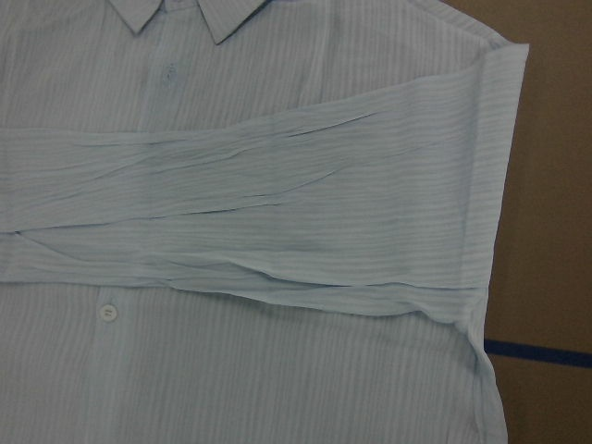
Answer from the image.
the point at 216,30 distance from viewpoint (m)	0.333
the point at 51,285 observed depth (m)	0.317
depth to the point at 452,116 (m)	0.311
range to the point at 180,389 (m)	0.302
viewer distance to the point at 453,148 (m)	0.307
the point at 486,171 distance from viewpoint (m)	0.298
